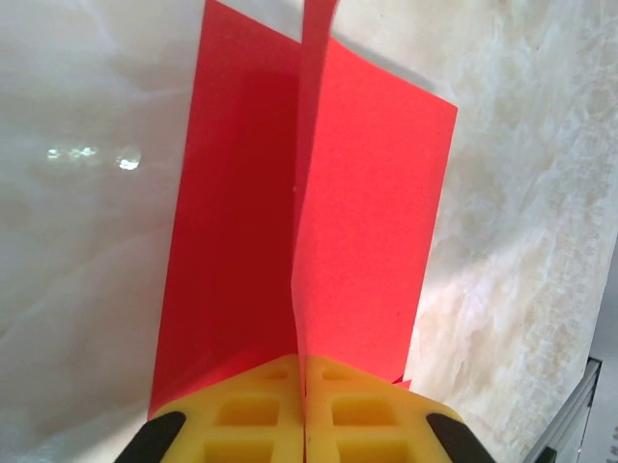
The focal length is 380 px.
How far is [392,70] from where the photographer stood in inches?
4.78

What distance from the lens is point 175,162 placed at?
8.1cm

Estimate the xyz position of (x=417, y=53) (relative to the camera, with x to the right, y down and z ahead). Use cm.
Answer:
(3.9, -6.1, 12.8)

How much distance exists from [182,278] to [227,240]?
0.046 feet

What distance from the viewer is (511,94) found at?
0.18m

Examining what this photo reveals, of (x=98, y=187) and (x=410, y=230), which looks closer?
(x=98, y=187)

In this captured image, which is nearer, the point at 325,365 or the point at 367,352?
the point at 325,365

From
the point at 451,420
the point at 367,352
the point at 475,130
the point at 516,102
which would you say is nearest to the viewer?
the point at 451,420

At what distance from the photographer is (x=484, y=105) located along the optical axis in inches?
6.52

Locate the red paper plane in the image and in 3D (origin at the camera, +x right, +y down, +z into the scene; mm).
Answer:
(367,212), at (22, -7, 128)

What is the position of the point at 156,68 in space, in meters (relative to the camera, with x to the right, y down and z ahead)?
(-0.029, -0.033, 0.075)

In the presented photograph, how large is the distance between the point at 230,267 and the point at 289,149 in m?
0.04

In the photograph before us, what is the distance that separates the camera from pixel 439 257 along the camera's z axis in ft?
0.55

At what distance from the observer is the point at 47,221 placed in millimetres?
68

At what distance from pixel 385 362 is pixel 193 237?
0.339 ft

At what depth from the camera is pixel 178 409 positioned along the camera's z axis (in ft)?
0.21

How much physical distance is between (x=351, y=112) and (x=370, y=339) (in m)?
0.08

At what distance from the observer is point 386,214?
135 millimetres
